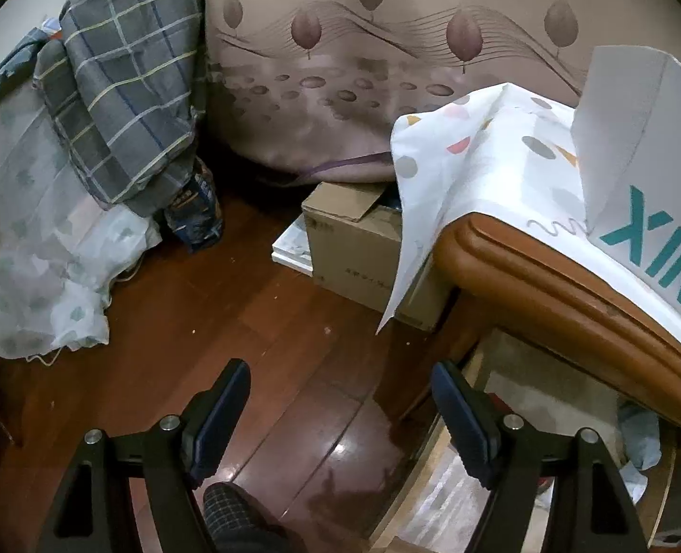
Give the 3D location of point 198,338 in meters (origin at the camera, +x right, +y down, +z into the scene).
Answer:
(-0.334, 0.144, 0.625)

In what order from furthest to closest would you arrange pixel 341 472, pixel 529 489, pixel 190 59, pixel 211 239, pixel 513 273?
1. pixel 211 239
2. pixel 190 59
3. pixel 341 472
4. pixel 513 273
5. pixel 529 489

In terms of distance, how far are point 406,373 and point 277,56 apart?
27.22 inches

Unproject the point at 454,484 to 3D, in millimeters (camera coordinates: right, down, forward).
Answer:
(115, 209, 225)

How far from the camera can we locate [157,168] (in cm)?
52.9

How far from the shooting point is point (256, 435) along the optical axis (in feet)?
1.62

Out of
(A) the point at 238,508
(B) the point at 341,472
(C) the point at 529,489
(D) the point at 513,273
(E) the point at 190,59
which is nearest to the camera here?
(C) the point at 529,489

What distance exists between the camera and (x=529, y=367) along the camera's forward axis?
0.29 m

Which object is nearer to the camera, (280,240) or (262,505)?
(262,505)

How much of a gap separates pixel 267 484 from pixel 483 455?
1.734ft

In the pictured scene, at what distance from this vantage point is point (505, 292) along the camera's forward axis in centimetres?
12.1

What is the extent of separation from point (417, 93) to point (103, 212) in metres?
0.81

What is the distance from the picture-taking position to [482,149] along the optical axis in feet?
0.59

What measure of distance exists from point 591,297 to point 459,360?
16.8cm

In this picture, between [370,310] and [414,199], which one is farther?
[370,310]

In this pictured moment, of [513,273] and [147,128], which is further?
[147,128]

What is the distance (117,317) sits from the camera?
25.93 inches

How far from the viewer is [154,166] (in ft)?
1.72

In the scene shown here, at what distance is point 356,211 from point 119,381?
2.260 ft

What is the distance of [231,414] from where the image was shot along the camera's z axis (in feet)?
0.28

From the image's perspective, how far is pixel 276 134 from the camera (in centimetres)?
61.2

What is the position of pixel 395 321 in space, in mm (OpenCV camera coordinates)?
(122, 101, 641)

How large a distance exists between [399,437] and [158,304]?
0.68 m
